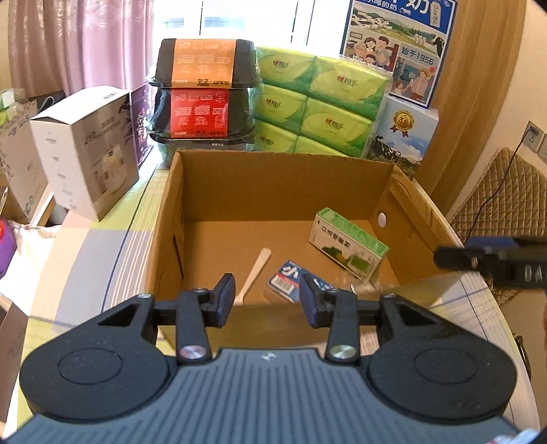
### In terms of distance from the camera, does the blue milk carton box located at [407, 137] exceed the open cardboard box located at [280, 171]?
yes

